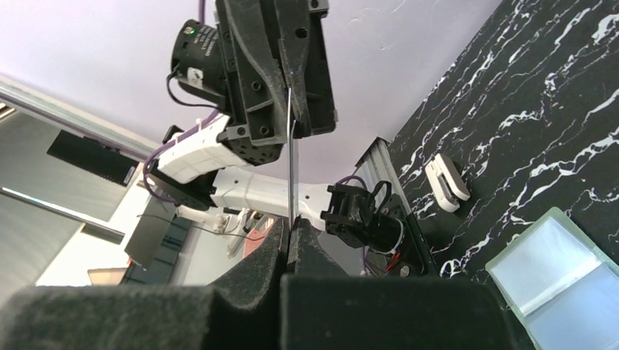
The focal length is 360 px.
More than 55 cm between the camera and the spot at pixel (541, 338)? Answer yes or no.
No.
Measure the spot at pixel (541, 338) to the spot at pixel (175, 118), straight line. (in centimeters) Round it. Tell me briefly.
It comes to 77 cm.
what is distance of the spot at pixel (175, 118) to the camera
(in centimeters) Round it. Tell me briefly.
That's 81 cm.
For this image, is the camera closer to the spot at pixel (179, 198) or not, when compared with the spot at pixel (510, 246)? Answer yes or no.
No.
